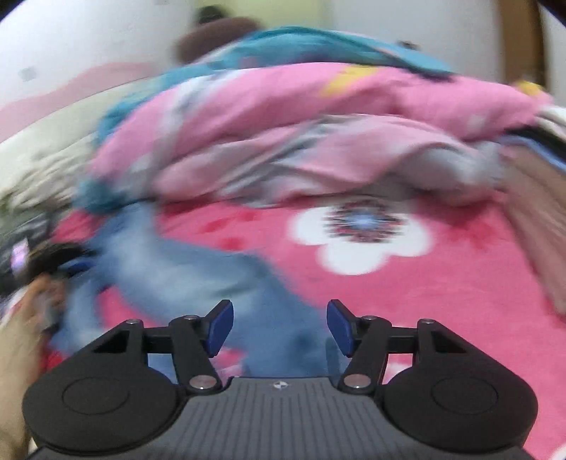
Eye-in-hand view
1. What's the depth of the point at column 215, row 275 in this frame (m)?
0.39 m
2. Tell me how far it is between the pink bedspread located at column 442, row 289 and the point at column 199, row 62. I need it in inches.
32 in
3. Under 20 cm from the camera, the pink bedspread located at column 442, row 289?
no
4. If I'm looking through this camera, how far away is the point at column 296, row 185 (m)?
0.49 m
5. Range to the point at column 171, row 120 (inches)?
18 in
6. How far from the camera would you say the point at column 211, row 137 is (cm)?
48 cm
